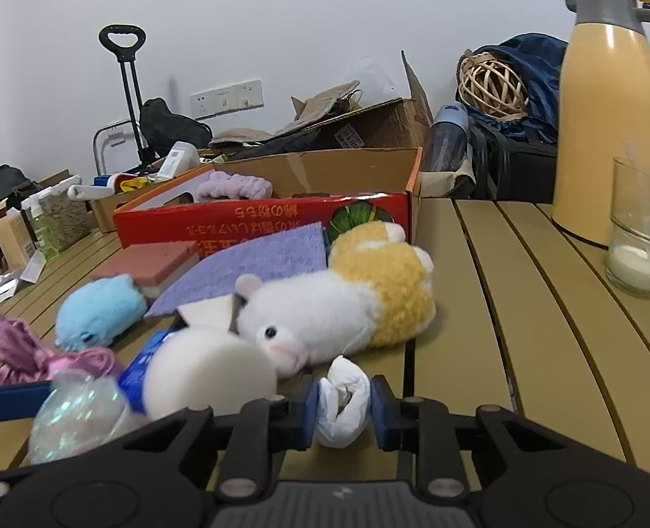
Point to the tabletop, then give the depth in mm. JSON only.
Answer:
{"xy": [533, 339], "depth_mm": 197}

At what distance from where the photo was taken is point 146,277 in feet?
0.921

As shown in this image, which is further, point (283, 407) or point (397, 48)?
point (397, 48)

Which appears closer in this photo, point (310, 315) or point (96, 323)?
point (310, 315)

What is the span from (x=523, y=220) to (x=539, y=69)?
558mm

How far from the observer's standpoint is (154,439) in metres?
0.070

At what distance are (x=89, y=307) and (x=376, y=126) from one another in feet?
1.854

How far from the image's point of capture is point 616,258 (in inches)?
9.04

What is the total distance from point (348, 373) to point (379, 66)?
959 millimetres

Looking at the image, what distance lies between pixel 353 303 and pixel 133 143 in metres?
1.322

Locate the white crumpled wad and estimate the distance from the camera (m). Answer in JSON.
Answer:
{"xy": [343, 405], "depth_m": 0.133}

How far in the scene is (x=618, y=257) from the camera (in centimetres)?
22.7

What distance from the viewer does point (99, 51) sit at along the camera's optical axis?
992 mm

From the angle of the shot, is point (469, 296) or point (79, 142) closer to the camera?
point (469, 296)

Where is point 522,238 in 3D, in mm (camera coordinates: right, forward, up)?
(209, 334, 32)

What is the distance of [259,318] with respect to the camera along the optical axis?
192 mm

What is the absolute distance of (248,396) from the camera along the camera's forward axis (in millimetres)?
147

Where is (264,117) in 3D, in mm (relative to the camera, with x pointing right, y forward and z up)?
(-194, 1043, 466)

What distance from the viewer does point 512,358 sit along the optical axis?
0.608 ft

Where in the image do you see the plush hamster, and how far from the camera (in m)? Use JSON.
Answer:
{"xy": [324, 315], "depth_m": 0.184}
